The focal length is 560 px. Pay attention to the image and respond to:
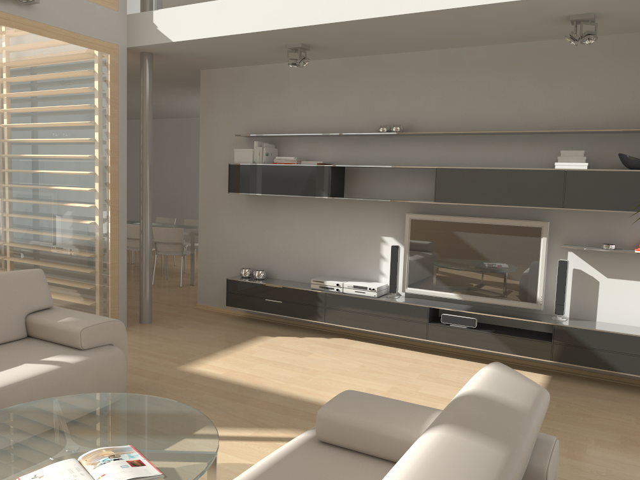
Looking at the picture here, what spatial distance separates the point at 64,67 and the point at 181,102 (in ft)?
14.4

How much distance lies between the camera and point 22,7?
14.4ft

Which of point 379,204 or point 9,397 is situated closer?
point 9,397

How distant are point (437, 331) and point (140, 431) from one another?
2.99 m

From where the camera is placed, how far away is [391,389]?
4153 millimetres

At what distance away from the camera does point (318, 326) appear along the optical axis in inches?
228

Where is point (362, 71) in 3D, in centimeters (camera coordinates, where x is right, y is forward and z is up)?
(40, 537, 160)

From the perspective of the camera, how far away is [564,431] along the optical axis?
3.52 metres

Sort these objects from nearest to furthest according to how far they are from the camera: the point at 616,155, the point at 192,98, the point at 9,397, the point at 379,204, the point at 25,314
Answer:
the point at 9,397, the point at 25,314, the point at 616,155, the point at 379,204, the point at 192,98

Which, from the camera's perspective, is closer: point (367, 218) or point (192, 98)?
point (367, 218)

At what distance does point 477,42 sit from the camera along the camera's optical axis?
4.72m

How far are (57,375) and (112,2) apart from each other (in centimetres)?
356

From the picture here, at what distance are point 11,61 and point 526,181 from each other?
4.11m

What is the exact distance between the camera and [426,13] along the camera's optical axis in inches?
156

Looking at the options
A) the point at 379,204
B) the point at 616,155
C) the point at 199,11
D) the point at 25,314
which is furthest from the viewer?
the point at 379,204

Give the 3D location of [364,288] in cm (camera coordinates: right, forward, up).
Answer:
(41, 522, -45)

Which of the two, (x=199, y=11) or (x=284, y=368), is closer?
(x=284, y=368)

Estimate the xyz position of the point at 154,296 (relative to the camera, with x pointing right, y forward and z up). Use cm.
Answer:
(-209, 711, -71)

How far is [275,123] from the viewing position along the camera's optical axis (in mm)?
5873

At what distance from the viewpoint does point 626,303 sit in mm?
4430

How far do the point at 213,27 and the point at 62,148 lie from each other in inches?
64.9

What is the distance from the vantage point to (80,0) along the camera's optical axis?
484 centimetres

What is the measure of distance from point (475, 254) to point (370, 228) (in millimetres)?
1044
